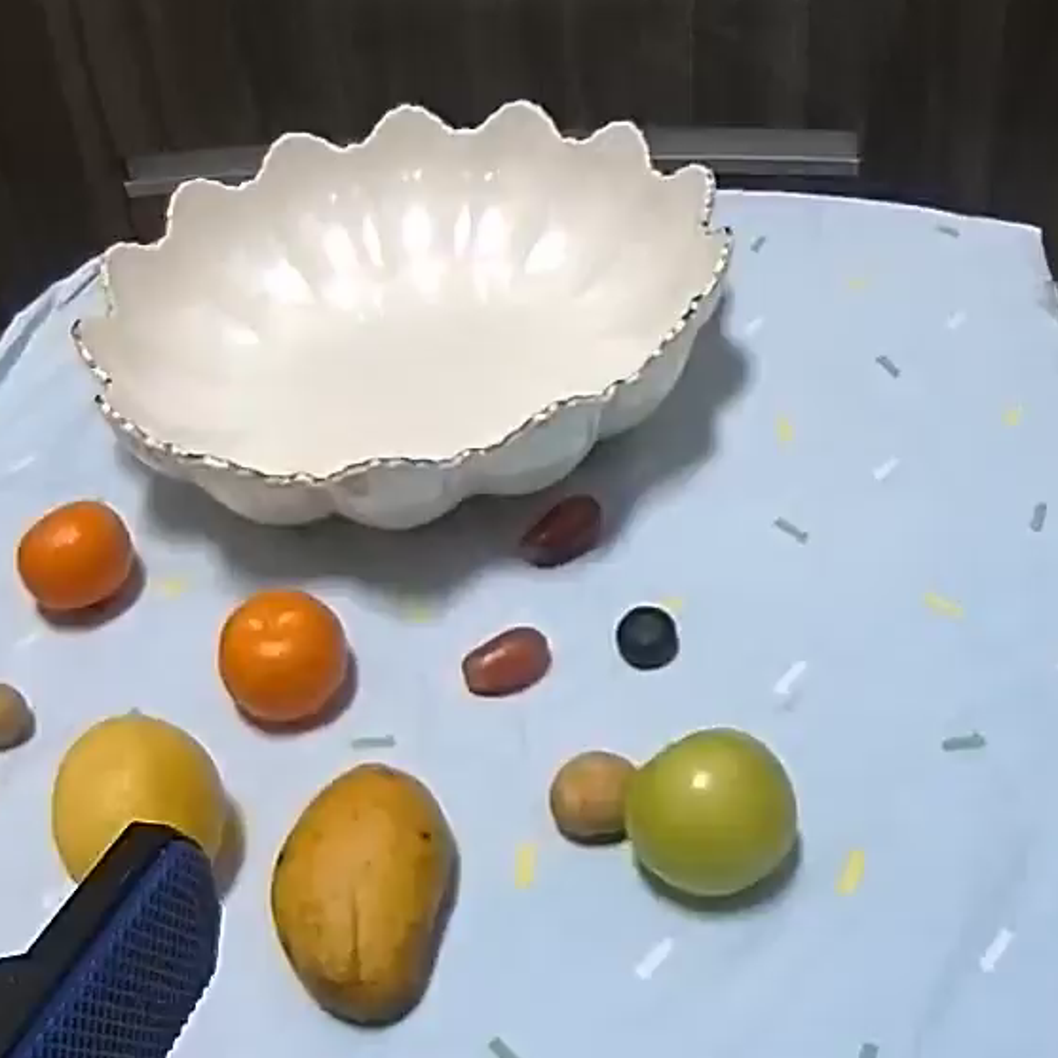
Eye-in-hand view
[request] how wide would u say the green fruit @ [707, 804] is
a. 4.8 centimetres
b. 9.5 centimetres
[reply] a.
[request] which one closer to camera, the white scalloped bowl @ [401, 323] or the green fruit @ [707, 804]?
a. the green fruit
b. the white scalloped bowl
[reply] a.
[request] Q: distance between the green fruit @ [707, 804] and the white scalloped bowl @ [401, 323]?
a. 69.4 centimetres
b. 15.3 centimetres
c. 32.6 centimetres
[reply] c.
